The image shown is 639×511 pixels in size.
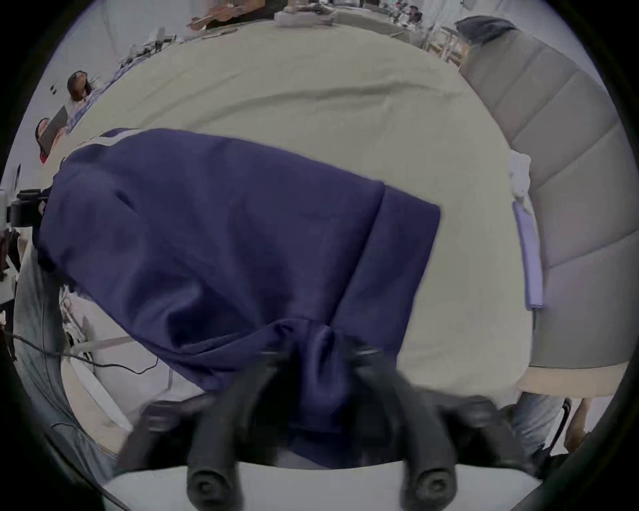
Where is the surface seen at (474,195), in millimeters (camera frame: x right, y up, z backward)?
(186, 73, -171)

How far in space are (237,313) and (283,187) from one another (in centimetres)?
10.3

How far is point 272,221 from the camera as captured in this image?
0.136 m

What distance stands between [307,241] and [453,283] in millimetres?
135

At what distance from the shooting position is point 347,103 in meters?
0.177

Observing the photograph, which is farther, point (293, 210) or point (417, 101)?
point (417, 101)

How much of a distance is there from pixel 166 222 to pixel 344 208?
152mm

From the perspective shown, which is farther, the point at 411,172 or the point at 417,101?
the point at 417,101

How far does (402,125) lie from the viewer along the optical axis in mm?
180

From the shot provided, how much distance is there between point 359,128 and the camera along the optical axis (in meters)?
0.168

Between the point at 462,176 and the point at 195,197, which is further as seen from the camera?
the point at 462,176

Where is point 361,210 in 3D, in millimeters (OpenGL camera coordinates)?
(32, 35, -139)

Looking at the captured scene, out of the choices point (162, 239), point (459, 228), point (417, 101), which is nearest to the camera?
point (162, 239)

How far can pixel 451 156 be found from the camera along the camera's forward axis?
0.592 feet

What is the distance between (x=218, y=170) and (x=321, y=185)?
89 millimetres

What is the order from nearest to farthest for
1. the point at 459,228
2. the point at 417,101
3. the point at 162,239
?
1. the point at 162,239
2. the point at 459,228
3. the point at 417,101

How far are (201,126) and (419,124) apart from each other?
0.877 feet

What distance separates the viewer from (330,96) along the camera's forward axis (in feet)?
0.583

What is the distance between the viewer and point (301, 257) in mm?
134

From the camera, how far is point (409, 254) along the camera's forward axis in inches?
5.57

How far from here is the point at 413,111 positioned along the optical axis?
0.193 m

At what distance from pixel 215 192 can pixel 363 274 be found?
0.436 ft

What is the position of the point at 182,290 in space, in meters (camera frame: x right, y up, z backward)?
(-0.111, -0.028, -0.126)
